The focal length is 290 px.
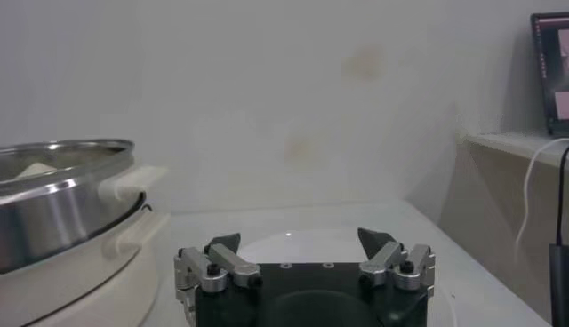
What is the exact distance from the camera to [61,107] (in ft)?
2.081

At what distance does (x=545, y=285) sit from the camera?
0.763 m

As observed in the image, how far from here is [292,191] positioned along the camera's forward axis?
70.8cm

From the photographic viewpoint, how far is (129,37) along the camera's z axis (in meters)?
0.607

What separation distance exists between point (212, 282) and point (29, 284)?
0.223m

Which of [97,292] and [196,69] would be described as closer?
[97,292]

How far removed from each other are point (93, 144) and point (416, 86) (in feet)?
2.107

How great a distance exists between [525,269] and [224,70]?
926mm

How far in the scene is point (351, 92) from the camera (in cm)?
65.3

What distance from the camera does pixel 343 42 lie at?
62.5cm

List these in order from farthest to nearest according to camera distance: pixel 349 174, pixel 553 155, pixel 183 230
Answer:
pixel 349 174, pixel 183 230, pixel 553 155

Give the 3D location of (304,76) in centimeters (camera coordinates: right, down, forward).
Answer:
(3.9, -20.1, 64.1)

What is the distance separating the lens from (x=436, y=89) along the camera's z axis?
25.87 inches

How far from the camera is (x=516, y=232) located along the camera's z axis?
0.752 metres

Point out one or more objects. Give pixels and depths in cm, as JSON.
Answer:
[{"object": "steamer", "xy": [54, 209], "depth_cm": 26.2}]

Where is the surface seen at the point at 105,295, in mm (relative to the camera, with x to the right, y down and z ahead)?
(-195, 136, 312)

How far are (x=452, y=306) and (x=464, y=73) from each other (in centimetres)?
52.8
